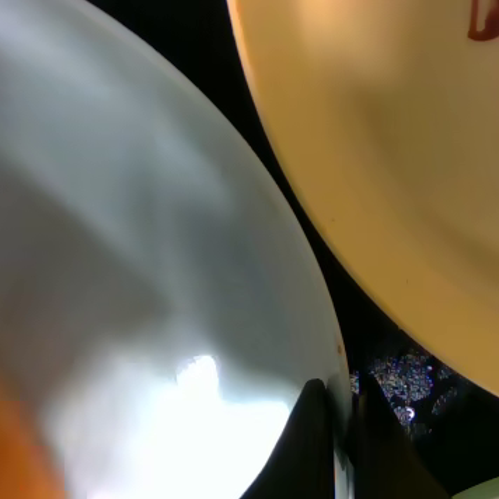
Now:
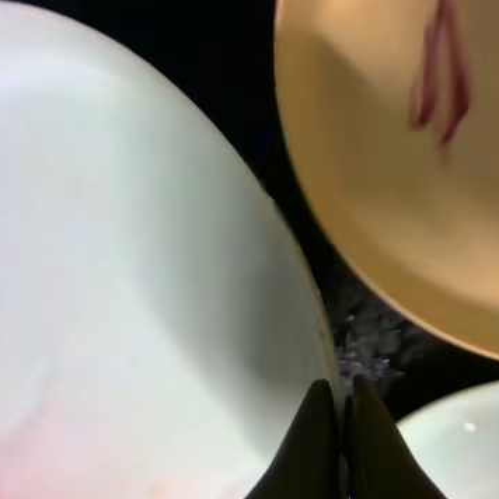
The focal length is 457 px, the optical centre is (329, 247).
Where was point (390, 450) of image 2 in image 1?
on the gripper
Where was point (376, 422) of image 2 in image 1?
on the gripper
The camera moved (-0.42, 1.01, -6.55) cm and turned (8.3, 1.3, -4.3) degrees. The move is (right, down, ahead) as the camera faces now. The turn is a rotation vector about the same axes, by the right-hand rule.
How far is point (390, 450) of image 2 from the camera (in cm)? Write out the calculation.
Same point in image 1: it moves with the camera, so can't triangulate
Depth ≈ 6.4 cm
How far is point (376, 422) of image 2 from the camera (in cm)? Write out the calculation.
Same point in image 1: it moves with the camera, so can't triangulate
Depth ≈ 7.3 cm
